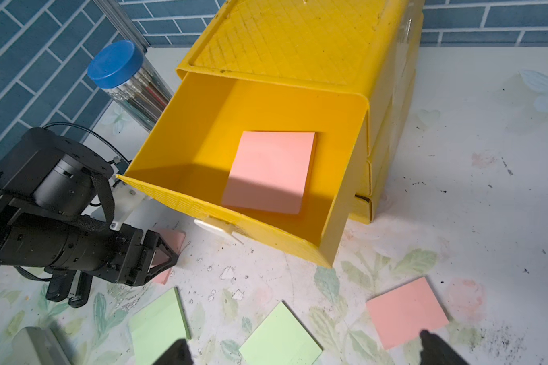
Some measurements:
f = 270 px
1. In the gripper's own coordinates, how far up or down is the pulled-out top drawer near (x=201, y=138) from its approach axis (mm)?
4 mm up
2. how far ahead of the gripper tips is the pulled-out top drawer near (x=201, y=138) along its axis
[mm]
Approx. 229 mm
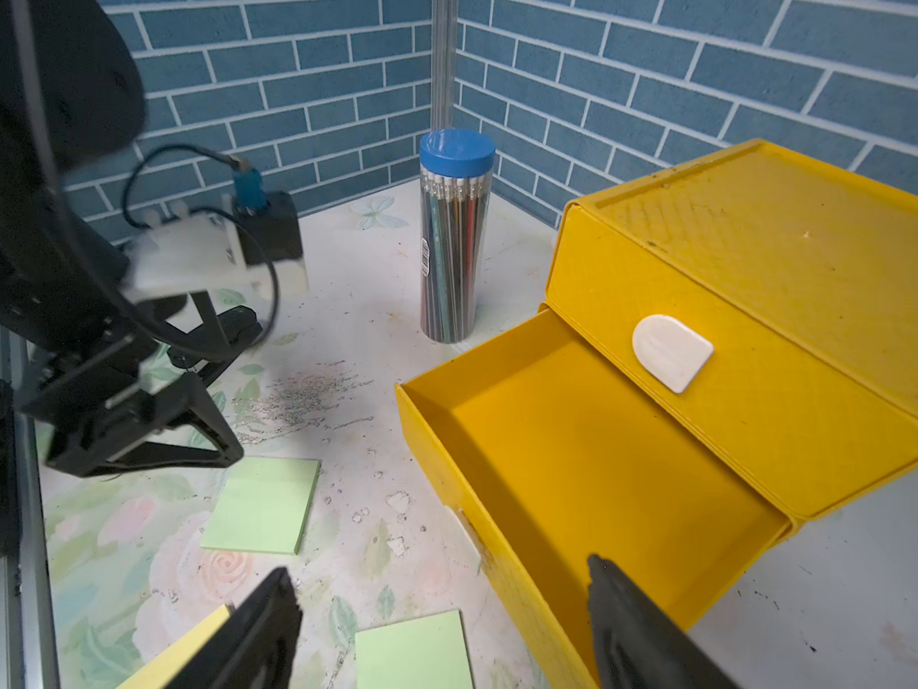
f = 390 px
3. In the gripper's own coordinates, how far up or down is the drawer near (x=740, y=286) from its approach axis (mm)?
31 mm up
4. how far ahead of the gripper tips is the drawer near (x=740, y=286) along its axis
[mm]
Approx. 126 mm
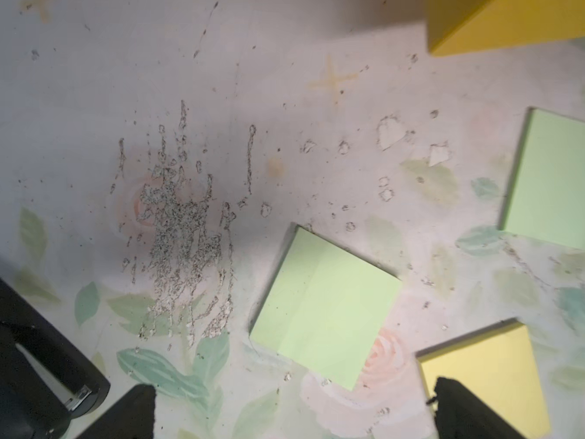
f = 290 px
5. how far ahead of the gripper tips is the green note near (x=326, y=306) along its axis
[mm]
Approx. 88 mm
